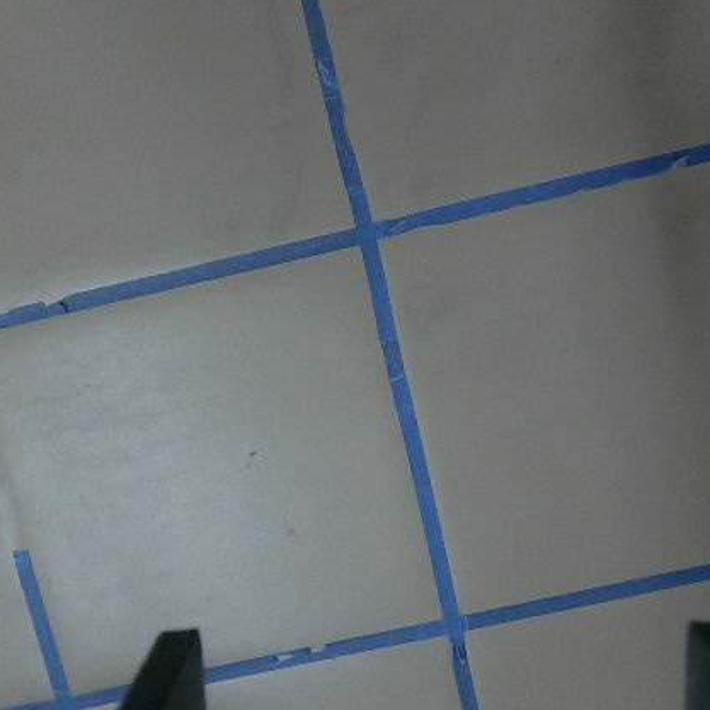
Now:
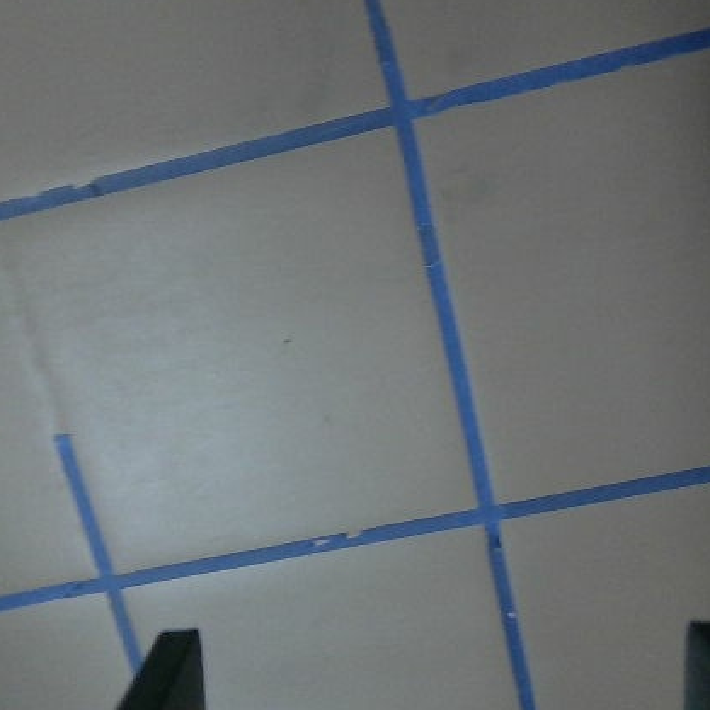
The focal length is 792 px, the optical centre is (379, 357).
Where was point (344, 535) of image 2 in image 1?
[308, 649]
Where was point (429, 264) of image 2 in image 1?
[394, 378]
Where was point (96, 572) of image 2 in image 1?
[53, 694]
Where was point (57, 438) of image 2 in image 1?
[17, 554]
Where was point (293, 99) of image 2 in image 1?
[261, 221]
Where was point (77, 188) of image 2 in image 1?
[47, 305]
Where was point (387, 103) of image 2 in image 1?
[352, 224]
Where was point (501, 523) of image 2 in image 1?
[466, 634]
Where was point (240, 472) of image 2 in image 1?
[205, 586]
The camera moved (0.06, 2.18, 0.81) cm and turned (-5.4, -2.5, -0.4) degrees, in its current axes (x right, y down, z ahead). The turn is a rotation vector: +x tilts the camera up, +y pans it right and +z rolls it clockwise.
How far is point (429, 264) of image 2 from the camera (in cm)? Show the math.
Same point in image 1: (394, 378)
Lens distortion: small
Without the rotation = (394, 378) rotated by (5.4, 2.5, 0.4) degrees = (429, 303)
Disparity in y = 303 - 264 = 39 px
Pixels from centre = 303 - 357 = -54 px
Depth = (focal length × move down - pixels from centre × move ahead) / disparity = (792 × 2.18 - (-54) × 0.81) / 39 = (1726.56 - (-43.74)) / 39 = 1770.3 / 39 = 45.4 cm
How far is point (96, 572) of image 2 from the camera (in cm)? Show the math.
Same point in image 1: (53, 694)
Lens distortion: small
Without the rotation = (53, 694) rotated by (5.4, 2.5, 0.4) degrees = (101, 602)
Disparity in y = 602 - 572 = 30 px
Pixels from centre = 602 - 357 = 245 px
Depth = (focal length × move down - pixels from centre × move ahead) / disparity = (792 × 2.18 - 245 × 0.81) / 30 = (1726.56 - 198.45) / 30 = 1528.11 / 30 = 50.9 cm
